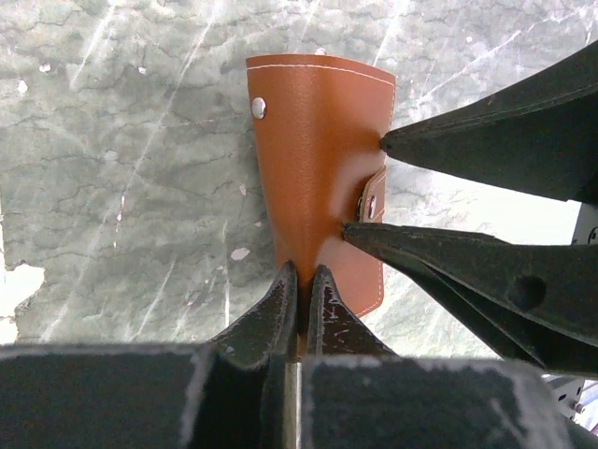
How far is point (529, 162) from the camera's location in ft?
0.422

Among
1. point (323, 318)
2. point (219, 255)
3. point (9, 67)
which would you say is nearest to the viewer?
point (323, 318)

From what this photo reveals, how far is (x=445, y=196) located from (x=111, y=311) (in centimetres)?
18.6

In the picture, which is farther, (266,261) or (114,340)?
(266,261)

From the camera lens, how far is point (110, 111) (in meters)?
0.146

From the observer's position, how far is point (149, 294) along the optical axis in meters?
0.167

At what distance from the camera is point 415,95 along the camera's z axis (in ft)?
0.688

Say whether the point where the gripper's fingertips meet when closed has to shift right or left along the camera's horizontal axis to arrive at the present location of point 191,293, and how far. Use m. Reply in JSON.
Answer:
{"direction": "left", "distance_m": 0.051}

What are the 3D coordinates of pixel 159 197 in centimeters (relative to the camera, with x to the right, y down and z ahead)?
(-5.4, -1.0, 16.1)

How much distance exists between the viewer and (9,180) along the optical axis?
13.7 centimetres

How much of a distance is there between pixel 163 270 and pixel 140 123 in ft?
0.192

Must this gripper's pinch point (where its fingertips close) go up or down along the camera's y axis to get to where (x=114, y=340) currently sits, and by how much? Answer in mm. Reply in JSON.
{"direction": "down", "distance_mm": 28}

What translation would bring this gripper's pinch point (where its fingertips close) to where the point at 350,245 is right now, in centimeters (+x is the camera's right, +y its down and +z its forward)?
(1.5, -1.0, 0.4)

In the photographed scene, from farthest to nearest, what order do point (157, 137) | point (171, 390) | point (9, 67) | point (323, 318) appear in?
point (157, 137), point (9, 67), point (323, 318), point (171, 390)

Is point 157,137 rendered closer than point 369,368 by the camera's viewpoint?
No

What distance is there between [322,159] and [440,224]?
0.140m

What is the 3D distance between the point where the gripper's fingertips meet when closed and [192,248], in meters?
0.054

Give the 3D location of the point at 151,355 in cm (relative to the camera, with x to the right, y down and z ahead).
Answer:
(-1.2, 1.1, 3.5)

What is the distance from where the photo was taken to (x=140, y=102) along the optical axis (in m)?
0.149

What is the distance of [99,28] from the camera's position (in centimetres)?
13.8

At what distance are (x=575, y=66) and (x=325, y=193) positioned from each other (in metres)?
0.078

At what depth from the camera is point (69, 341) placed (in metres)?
0.158

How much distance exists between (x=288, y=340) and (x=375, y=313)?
0.161 metres

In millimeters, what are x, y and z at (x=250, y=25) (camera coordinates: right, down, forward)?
(-19, -79, 161)

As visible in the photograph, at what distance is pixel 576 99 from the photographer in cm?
9.7

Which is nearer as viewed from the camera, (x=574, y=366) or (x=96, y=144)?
(x=574, y=366)

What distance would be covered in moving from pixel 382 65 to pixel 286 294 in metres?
0.136
